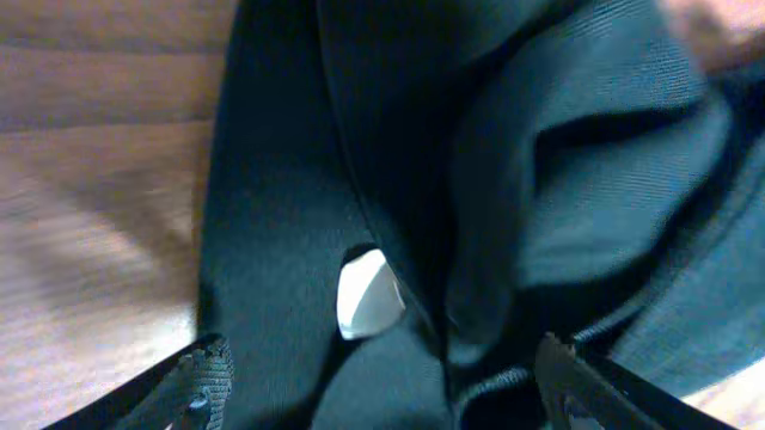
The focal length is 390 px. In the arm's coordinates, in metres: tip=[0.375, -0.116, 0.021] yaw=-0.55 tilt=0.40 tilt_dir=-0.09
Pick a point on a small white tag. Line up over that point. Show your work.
Small white tag: at (368, 294)
Spot straight below the gripper: (355, 307)
Offset right in the image ≈ 0.005 m
Offset up in the image ≈ 0.004 m
Image right, in the arm's axes = (cos(yaw), sin(yaw)) = (cos(-0.55), sin(-0.55)) = (0.853, -0.523)
Image up, in the arm's axes = (-sin(yaw), cos(yaw)) = (0.523, 0.853)
Move = offset right · image right + offset up · image up = 0.005 · (0.853, -0.523) + 0.004 · (0.523, 0.853) = (0.006, 0.001) m
New position = tip + move = (0.375, -0.116) + (0.006, 0.001) = (0.381, -0.115) m
Distance to move = √(0.006² + 0.001²) = 0.006 m
Lined up to begin with (within 0.02 m)? 0.006 < 0.02, so yes
